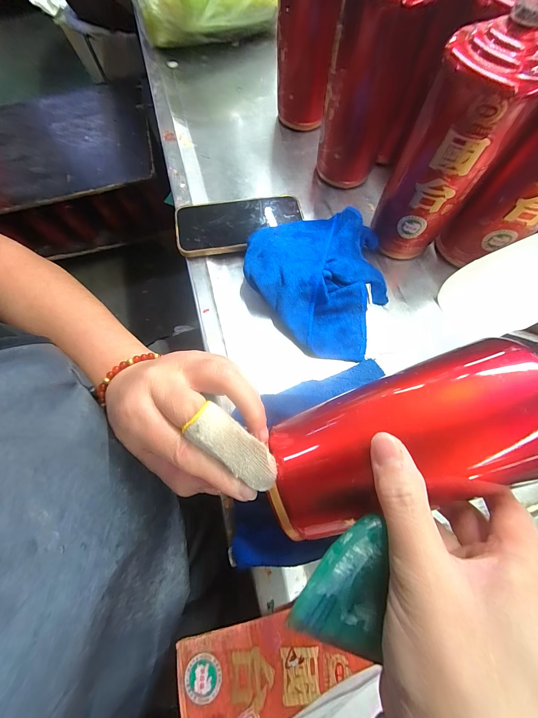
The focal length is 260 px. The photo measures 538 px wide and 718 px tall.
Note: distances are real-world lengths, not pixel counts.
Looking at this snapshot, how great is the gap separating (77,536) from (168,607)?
4.66 inches

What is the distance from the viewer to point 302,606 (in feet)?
0.347

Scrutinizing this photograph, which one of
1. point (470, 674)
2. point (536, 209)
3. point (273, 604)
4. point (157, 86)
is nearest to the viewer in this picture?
point (470, 674)

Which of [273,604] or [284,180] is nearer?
[273,604]

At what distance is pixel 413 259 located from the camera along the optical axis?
0.327 m

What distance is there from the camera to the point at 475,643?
0.093 metres

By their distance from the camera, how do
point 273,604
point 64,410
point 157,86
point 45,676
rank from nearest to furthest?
point 45,676 < point 64,410 < point 273,604 < point 157,86

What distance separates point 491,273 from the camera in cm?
31.2

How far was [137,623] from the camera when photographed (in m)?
0.197

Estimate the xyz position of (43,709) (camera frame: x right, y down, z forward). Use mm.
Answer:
(-108, 168, 127)

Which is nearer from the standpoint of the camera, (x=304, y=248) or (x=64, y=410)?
(x=64, y=410)

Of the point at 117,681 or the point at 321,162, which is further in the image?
the point at 321,162

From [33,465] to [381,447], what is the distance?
7.45 inches

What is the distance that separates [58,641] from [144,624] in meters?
0.088

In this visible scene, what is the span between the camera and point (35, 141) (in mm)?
936

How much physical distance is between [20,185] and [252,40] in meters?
0.889

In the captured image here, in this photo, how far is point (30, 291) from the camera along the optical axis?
24.5cm

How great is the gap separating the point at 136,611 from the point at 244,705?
0.098 meters

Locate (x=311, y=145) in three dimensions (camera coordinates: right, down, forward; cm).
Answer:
(6.4, -32.0, 39.6)

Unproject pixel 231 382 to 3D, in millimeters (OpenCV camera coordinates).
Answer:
(-23, 14, 159)

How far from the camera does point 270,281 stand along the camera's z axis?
0.280 m

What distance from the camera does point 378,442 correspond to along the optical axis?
0.138 meters

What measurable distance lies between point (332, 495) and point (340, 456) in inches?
0.91
